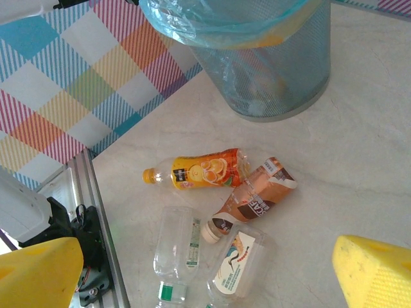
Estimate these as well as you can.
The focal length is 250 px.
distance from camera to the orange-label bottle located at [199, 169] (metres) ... 0.425
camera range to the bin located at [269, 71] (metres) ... 0.370
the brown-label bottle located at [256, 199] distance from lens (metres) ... 0.361
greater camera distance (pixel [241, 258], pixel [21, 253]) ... pixel [241, 258]
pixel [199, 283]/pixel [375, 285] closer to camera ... pixel [375, 285]
